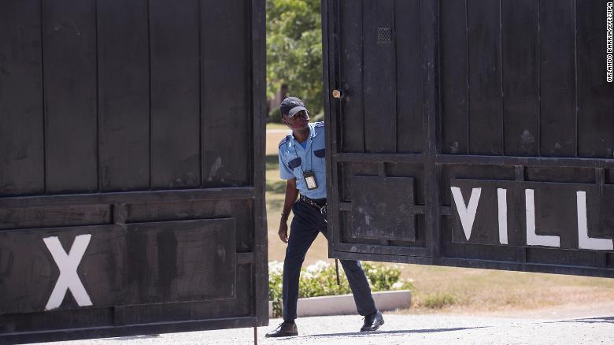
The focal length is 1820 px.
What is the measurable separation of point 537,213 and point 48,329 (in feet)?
10.6

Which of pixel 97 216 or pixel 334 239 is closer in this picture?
pixel 97 216

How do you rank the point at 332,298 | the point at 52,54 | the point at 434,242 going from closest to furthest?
the point at 52,54 → the point at 434,242 → the point at 332,298

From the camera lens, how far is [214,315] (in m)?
11.1

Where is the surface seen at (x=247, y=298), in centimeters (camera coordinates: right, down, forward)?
(-37, 78, 1123)

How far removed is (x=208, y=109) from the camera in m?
10.9

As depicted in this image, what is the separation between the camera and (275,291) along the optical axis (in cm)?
1841

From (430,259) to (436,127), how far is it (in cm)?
97

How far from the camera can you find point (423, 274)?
896 inches

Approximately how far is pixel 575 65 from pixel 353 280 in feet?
10.3

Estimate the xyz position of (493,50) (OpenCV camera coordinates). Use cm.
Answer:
(121, -79, 1179)

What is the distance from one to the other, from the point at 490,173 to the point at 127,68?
2700 millimetres

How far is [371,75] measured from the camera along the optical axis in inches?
495

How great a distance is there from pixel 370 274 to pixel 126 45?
930 centimetres

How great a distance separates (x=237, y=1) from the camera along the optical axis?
35.6 feet

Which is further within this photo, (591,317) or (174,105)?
(591,317)

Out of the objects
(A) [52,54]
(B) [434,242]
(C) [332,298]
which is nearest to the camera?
(A) [52,54]

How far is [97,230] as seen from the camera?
10602 mm

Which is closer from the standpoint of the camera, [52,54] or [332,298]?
[52,54]

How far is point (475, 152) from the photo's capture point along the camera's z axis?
1204 centimetres

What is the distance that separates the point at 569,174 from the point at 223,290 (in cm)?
232

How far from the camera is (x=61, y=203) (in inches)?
411

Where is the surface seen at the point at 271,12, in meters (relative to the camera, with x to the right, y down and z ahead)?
(-0.92, -4.20, 47.91)
